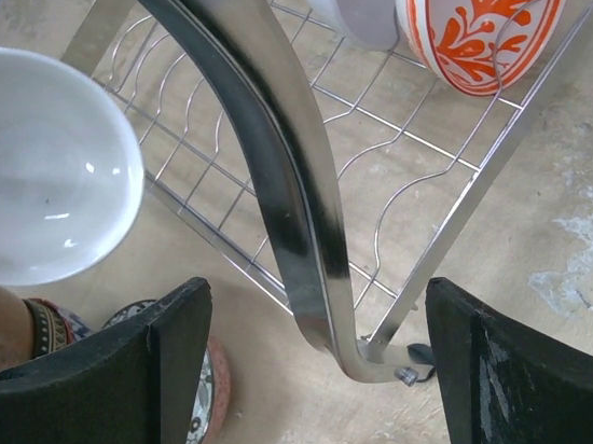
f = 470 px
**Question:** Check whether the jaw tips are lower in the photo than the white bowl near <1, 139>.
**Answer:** Yes

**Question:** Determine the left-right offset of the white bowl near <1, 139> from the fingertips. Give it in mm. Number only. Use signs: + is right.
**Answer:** -164

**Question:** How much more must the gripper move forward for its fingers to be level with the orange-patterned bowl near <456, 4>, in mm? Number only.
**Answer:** 156

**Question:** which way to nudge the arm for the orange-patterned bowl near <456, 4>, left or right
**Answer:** right

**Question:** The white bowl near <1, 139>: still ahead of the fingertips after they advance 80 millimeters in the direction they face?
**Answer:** Yes

